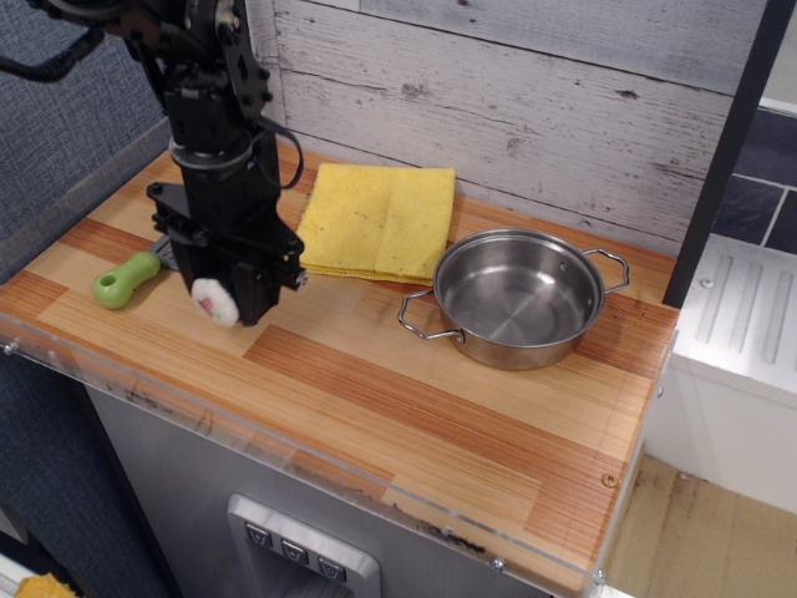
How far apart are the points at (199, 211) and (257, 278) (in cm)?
4.6
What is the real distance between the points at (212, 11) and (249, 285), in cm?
14.6
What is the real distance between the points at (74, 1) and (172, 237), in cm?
17.5
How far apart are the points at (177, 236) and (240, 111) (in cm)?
9.5
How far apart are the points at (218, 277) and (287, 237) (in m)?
0.083
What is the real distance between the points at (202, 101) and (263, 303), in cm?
13.0
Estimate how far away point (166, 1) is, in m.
0.293
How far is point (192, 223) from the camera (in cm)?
42.5
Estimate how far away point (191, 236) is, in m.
0.424
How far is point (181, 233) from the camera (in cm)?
42.0
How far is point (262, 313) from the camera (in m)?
0.442
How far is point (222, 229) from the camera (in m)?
0.398
